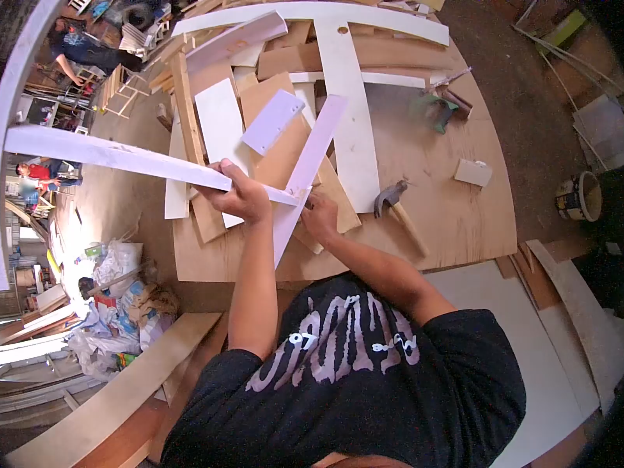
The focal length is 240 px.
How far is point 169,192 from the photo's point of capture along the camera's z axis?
2.628 ft

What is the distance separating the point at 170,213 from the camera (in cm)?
80.1

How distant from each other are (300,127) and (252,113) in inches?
6.88

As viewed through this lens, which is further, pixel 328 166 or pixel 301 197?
pixel 328 166

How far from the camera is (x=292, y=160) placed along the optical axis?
27.01 inches

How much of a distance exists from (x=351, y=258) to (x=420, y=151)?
0.39 meters

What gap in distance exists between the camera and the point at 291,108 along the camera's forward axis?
0.62 metres

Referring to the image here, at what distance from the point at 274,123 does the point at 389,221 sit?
16.71 inches

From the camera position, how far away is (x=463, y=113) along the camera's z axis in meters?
0.57

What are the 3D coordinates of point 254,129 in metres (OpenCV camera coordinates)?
(-0.166, -0.310, 0.648)

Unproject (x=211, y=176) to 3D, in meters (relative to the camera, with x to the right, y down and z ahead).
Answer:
(-0.135, -0.079, 0.299)

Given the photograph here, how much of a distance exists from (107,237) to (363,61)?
3.06m

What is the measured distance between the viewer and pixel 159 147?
6.300 ft

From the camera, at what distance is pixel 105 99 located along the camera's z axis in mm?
1511

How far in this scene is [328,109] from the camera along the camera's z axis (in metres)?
0.57

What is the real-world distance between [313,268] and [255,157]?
14.66 inches

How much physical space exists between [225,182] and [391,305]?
0.36m

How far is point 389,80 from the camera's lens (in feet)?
1.94

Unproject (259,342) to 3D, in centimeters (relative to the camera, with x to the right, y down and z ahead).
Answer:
(-8.4, 18.2, 36.3)
